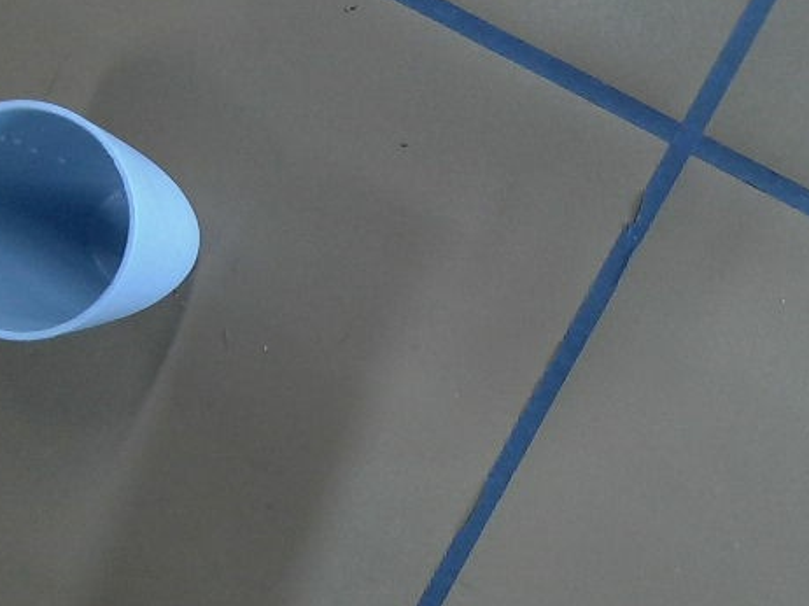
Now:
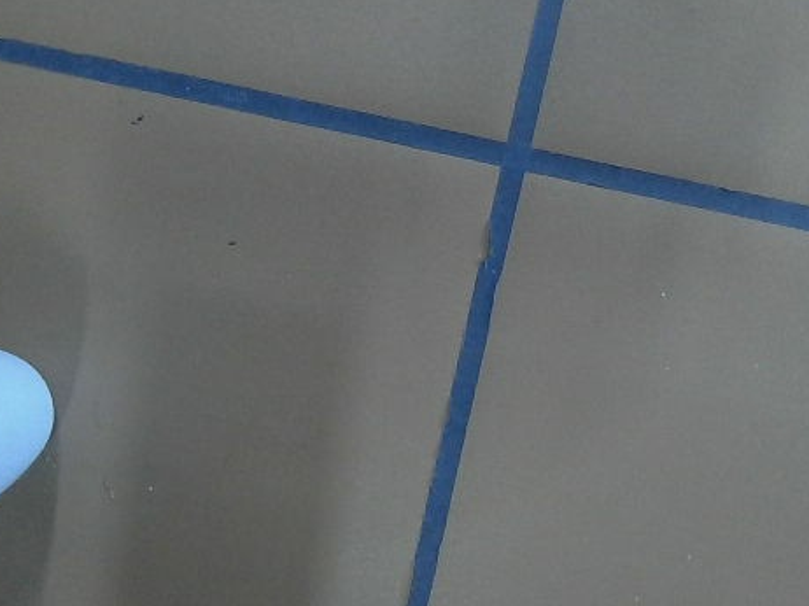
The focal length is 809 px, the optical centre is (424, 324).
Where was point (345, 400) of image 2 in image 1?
[466, 316]
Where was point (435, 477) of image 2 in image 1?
[526, 409]
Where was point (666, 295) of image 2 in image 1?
[785, 302]
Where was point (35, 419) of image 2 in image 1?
[187, 252]
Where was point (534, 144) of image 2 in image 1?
[706, 132]
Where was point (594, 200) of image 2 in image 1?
[745, 198]
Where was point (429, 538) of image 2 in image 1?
[505, 463]
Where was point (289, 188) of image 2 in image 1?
[471, 109]
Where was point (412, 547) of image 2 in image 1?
[487, 466]
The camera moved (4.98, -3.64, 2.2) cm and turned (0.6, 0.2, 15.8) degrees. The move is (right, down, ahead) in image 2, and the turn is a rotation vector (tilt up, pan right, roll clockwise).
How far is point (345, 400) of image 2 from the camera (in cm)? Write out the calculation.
Same point in image 1: (466, 316)
Lens distortion: small
Corrected for the turn = (466, 316) rotated by (-0.6, -0.2, -15.8) degrees = (461, 314)
Disparity in x = 461 - 345 = 116 px
Pixels from centre = 461 - 424 = 37 px
Depth = (focal length * move right - pixels from centre * move ahead) / disparity = (809 * 4.98 - 37 * 2.2) / 116 = (4028.82 - 81.4) / 116 = 3947.42 / 116 = 34.0 cm
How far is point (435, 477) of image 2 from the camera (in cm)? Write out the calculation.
Same point in image 1: (526, 409)
Lens distortion: small
Corrected for the turn = (526, 409) rotated by (-0.6, -0.2, -15.8) degrees = (544, 387)
Disparity in x = 544 - 435 = 109 px
Pixels from centre = 544 - 424 = 120 px
Depth = (focal length * move right - pixels from centre * move ahead) / disparity = (809 * 4.98 - 120 * 2.2) / 109 = (4028.82 - 264) / 109 = 3764.82 / 109 = 34.5 cm
